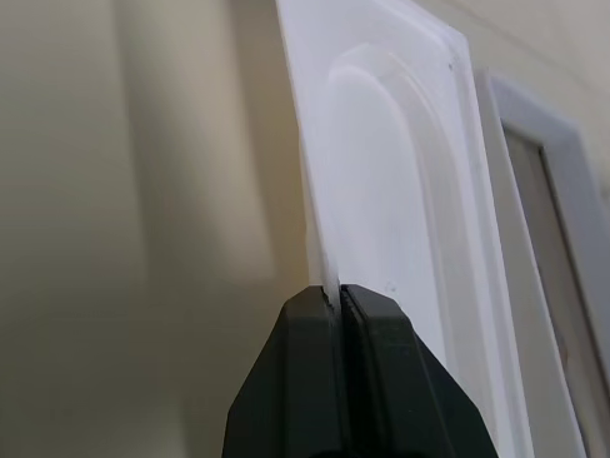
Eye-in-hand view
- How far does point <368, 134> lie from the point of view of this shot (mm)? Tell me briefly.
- From the viewpoint of this photo, point <368, 134> is 151 millimeters away.
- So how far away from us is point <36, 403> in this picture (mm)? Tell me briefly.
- Measured from the camera, point <36, 403> is 77 millimeters away.
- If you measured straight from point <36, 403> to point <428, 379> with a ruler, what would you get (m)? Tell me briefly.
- The Euclidean distance from point <36, 403> to point <428, 379> measures 0.062 meters.
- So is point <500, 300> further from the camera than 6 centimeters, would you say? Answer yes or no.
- Yes
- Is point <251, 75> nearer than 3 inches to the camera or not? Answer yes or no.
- No
